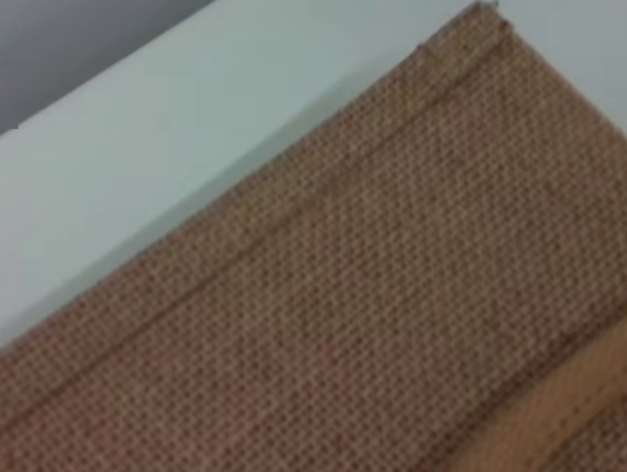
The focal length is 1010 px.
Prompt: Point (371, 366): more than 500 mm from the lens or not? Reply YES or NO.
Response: NO

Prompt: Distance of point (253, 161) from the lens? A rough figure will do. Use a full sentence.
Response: In this image, the depth of point (253, 161) is roughly 300 mm.

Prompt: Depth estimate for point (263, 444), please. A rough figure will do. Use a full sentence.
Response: The distance from the camera to point (263, 444) is 237 mm.

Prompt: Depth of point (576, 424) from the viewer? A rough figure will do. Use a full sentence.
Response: The range from the camera to point (576, 424) is 249 mm.

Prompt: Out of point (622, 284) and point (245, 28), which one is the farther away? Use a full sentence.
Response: Between point (622, 284) and point (245, 28), the more distant from the lens is point (245, 28).

